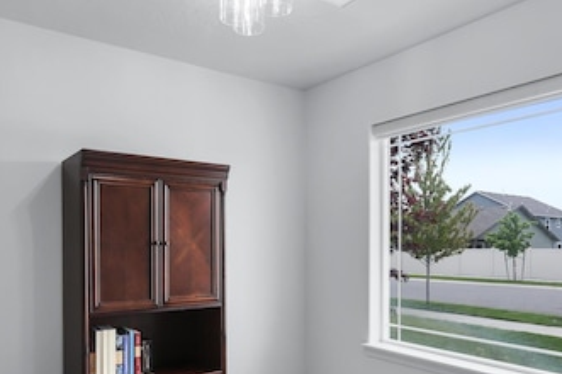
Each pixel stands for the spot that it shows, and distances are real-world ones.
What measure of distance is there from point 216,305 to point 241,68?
64.1 inches

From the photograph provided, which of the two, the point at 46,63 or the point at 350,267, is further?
the point at 350,267

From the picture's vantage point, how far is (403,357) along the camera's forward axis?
9.47 feet

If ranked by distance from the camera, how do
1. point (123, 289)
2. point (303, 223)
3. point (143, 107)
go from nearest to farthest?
point (123, 289) < point (143, 107) < point (303, 223)

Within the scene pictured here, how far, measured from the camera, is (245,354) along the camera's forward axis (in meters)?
3.39

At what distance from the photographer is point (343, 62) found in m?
3.38

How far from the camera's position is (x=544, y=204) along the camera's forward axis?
8.39 feet

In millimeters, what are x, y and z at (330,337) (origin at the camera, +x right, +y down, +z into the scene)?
(359, 1106, 3500)

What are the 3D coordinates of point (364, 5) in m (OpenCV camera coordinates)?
(0.42, -0.89, 2.62)

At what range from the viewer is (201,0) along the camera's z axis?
2571 mm

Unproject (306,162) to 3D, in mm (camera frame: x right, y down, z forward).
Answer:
(195, -173, 3888)

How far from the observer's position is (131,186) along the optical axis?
2617 mm

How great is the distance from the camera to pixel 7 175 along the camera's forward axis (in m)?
2.65

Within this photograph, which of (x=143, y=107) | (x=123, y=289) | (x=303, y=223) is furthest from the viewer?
(x=303, y=223)

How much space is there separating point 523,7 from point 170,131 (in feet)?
6.90

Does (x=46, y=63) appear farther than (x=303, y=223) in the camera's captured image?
No

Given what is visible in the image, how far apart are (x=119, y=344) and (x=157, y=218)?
0.73 m

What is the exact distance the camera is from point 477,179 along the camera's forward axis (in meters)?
2.90

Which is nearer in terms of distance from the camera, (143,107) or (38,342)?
(38,342)

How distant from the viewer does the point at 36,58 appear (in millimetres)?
2832

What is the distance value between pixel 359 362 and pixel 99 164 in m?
2.07

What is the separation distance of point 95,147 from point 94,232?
69 cm

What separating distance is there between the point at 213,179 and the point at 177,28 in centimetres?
85
